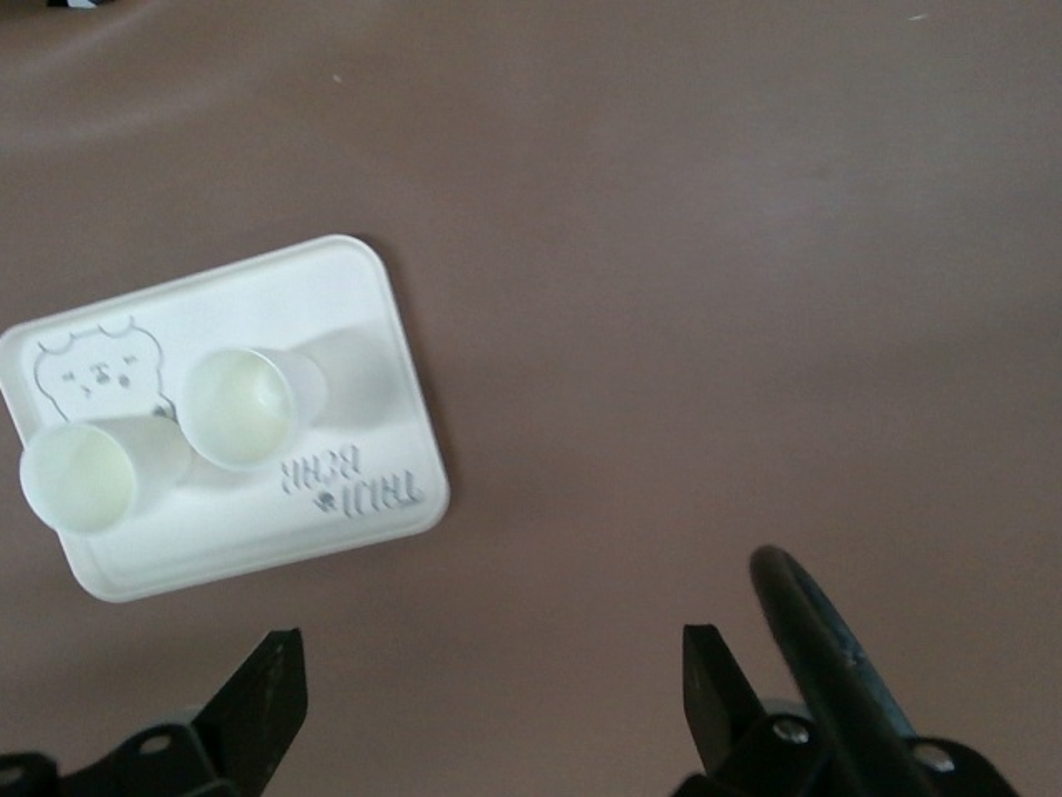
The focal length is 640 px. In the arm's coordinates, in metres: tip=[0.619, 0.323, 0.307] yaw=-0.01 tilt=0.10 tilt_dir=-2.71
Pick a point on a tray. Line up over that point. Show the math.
Tray: at (362, 480)
Going straight down, the gripper lands at: (553, 416)
Gap right in the image ≈ -0.144 m
Gap up in the image ≈ -0.048 m
Image right, in the arm's axes = (cos(yaw), sin(yaw)) = (cos(-0.01), sin(-0.01)) = (1.000, -0.010)
Image up, in the arm's axes = (-sin(yaw), cos(yaw)) = (0.010, 1.000)
Move = gap right * image right + gap up * image up = -0.144 * (1.000, -0.010) + (-0.048) * (0.010, 1.000) = (-0.144, -0.047) m
Goal = tip + move = (0.619, 0.323) + (-0.144, -0.047) = (0.475, 0.276) m
Distance to move = sqrt((-0.144)^2 + (-0.047)^2) = 0.151 m
Lined up already (within 0.02 m)? 0.151 >= 0.02, so no
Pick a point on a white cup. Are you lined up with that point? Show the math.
White cup: at (90, 474)
Going straight down, the gripper lands at: (553, 416)
Gap right in the image ≈ -0.304 m
Gap up in the image ≈ -0.025 m
Image right, in the arm's axes = (cos(yaw), sin(yaw)) = (cos(-0.01), sin(-0.01)) = (1.000, -0.010)
Image up, in the arm's axes = (-sin(yaw), cos(yaw)) = (0.010, 1.000)
Move = gap right * image right + gap up * image up = -0.304 * (1.000, -0.010) + (-0.025) * (0.010, 1.000) = (-0.304, -0.022) m
Goal = tip + move = (0.619, 0.323) + (-0.304, -0.022) = (0.315, 0.301) m
Distance to move = sqrt((-0.304)^2 + (-0.022)^2) = 0.305 m
Lined up (within 0.02 m)? 0.305 >= 0.02, so no
